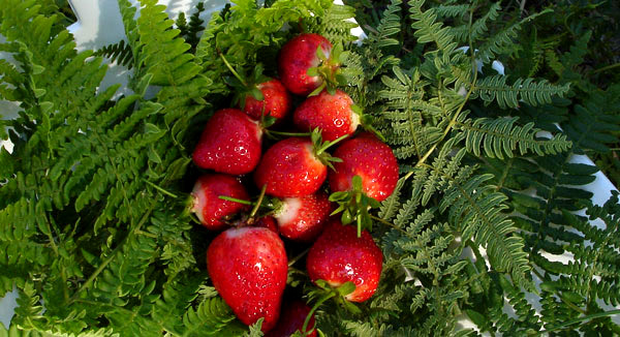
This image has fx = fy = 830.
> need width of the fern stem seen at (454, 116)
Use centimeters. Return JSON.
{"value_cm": 0.2}
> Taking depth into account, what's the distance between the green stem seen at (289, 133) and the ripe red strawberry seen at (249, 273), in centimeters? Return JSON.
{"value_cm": 6.7}
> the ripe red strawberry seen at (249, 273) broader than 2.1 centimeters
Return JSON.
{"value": true}
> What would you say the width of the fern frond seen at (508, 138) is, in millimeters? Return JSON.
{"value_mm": 19}
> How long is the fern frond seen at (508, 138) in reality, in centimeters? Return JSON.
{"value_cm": 5.2}
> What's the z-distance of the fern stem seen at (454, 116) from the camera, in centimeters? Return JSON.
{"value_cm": 40.9}
